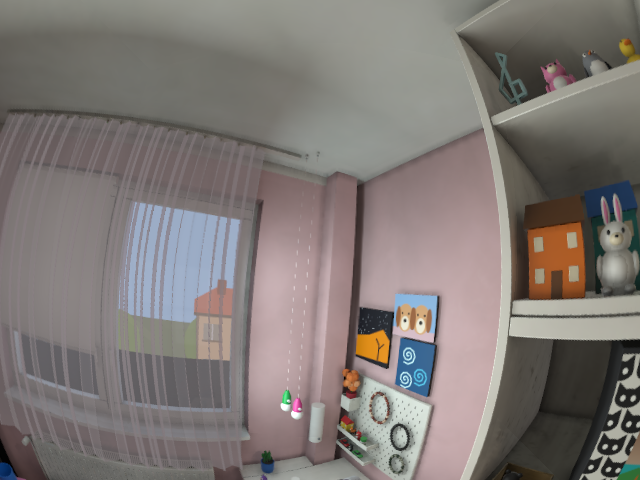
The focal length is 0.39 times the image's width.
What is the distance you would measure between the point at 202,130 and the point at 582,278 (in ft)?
4.380

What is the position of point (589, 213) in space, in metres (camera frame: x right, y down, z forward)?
(0.484, -0.048, 0.260)

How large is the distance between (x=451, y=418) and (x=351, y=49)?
1.333 m

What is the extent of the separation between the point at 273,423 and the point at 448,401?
3.160 ft

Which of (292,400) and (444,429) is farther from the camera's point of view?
(292,400)

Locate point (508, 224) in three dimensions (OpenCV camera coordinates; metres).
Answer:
(0.272, -0.022, 0.291)

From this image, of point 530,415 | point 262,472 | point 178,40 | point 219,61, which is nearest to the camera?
point 530,415

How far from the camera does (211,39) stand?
522 mm

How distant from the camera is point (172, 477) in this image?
2.342 ft

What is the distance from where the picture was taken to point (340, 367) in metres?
1.269

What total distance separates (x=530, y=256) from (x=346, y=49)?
687 mm

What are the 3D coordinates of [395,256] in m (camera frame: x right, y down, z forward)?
(0.374, 0.082, 1.204)

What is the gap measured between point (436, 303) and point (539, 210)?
0.722 meters

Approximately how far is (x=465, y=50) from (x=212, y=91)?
2.717ft

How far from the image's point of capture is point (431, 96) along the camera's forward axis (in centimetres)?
71.6

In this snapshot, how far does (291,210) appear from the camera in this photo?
1377 millimetres

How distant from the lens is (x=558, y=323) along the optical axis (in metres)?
0.199

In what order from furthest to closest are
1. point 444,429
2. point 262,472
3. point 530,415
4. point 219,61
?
point 262,472 → point 444,429 → point 219,61 → point 530,415

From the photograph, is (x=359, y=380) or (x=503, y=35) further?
(x=359, y=380)

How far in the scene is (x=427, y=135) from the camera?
0.953 m

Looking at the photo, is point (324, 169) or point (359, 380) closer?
point (359, 380)

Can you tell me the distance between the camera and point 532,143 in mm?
326

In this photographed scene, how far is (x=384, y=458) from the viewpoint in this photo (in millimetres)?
908
